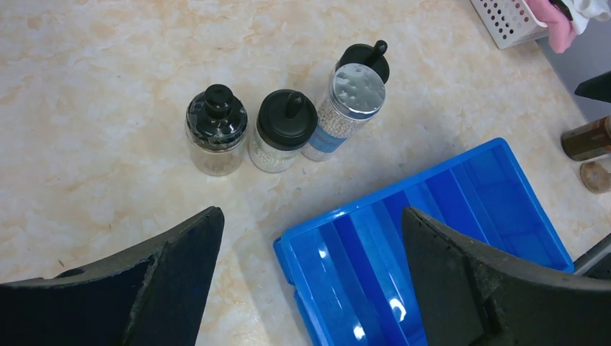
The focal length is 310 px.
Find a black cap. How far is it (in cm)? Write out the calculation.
Location: (287, 119)
Opposite edges: (261, 107), (312, 132)
Apparent span = sqrt((312 - 261)**2 + (132 - 107)**2) = 57 px
True span ~ 5.8 cm
Depth = focal length * true span / apparent span = 310 * 5.8 / 57 = 31.5 cm
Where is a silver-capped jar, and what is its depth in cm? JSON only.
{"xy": [355, 95], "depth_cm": 30.4}
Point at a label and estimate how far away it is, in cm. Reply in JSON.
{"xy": [325, 143], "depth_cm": 37.5}
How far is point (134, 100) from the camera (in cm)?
39.2
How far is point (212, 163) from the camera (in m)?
0.350
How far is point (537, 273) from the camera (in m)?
0.072
